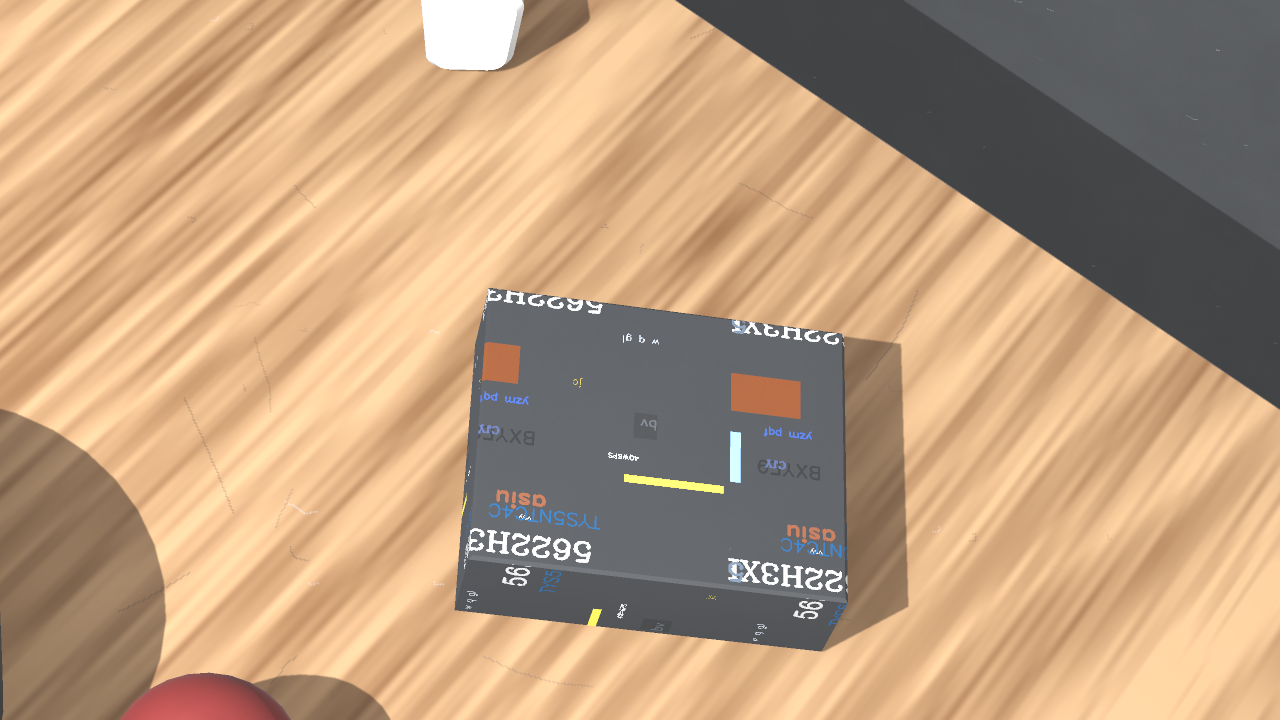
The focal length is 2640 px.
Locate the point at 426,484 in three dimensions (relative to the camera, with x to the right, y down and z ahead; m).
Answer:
(-0.051, 0.030, 0.635)

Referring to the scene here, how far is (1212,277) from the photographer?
3.799 feet

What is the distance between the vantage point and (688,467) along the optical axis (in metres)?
0.619

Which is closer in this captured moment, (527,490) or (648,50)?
(527,490)

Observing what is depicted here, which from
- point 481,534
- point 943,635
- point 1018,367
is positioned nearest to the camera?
point 481,534

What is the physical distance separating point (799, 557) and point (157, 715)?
154mm

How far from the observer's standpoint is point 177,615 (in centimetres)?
60.4

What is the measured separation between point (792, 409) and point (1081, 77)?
53.2 centimetres

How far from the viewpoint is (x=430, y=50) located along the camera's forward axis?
696 mm

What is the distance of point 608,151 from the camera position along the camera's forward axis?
2.294ft

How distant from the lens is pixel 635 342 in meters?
0.635

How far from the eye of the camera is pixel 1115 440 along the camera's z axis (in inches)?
26.74

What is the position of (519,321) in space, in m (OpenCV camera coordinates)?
(-0.029, -0.009, 0.632)

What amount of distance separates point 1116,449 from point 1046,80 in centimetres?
48.7

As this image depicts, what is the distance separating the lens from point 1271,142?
1086 millimetres

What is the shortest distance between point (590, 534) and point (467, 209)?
11.4cm

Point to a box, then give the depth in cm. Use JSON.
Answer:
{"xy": [655, 472], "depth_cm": 61.7}

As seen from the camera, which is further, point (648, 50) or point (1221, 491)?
point (648, 50)
